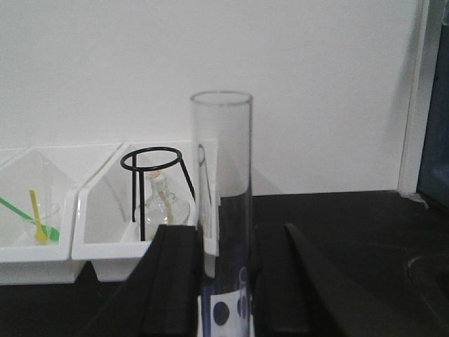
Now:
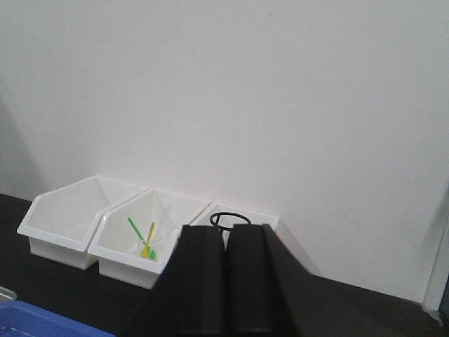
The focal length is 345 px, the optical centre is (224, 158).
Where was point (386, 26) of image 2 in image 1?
out of view
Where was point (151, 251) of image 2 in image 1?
[50, 230]
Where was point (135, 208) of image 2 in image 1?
[5, 181]
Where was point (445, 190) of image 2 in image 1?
[406, 47]
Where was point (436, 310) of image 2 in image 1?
[414, 192]
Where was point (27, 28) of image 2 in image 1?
out of view
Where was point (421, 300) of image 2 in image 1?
[396, 187]
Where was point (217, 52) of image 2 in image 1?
out of view
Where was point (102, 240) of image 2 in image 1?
out of view
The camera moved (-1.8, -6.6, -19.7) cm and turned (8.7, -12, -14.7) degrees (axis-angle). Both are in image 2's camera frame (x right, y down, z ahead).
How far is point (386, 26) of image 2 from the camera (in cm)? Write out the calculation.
Same point in image 1: out of view, so can't triangulate
Depth by eye ≈ 65.3 cm
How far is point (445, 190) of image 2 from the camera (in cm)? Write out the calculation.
Same point in image 1: (406, 47)
Lens distortion: small
Corrected for the turn = (406, 47) rotated by (-8.7, 12, 14.7) degrees = (523, 155)
Parallax in x = 523 - 445 = 78 px
Pixels from centre = 523 - 224 = 299 px
Depth = (focal length · move right - pixels from centre · move ahead) / parallax = (345 · (-1.8) - 299 · (-19.7)) / 78 = (-621 - (-5890.3)) / 78 = 5269.3 / 78 = 67.6 cm
